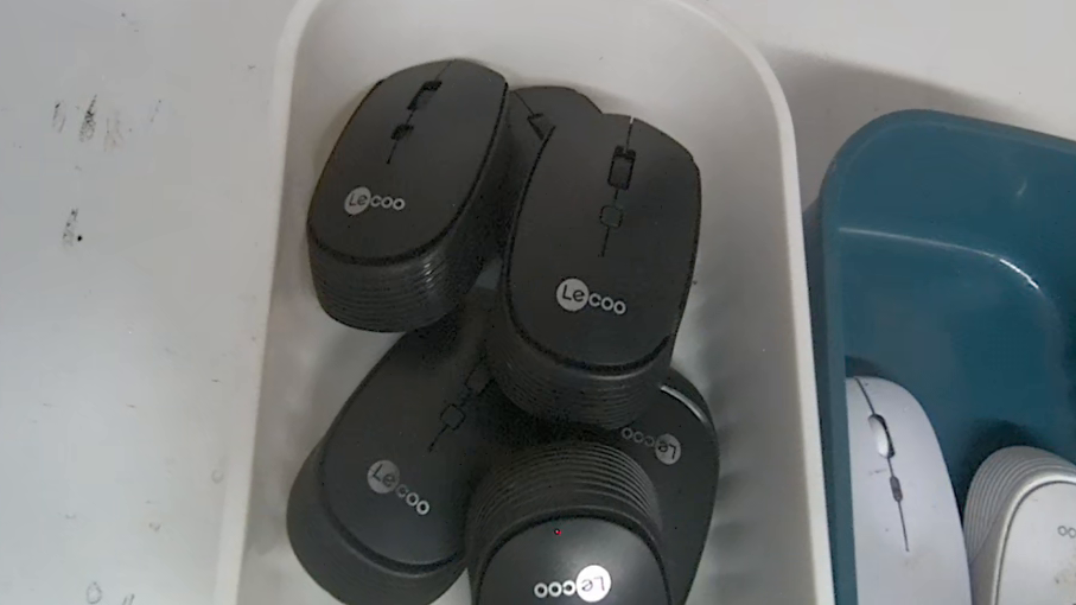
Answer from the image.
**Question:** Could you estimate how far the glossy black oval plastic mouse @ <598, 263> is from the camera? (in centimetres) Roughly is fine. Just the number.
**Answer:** 24

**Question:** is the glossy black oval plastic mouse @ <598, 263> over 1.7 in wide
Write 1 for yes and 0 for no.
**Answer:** 1

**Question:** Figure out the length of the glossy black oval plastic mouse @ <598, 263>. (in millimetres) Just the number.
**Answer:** 96

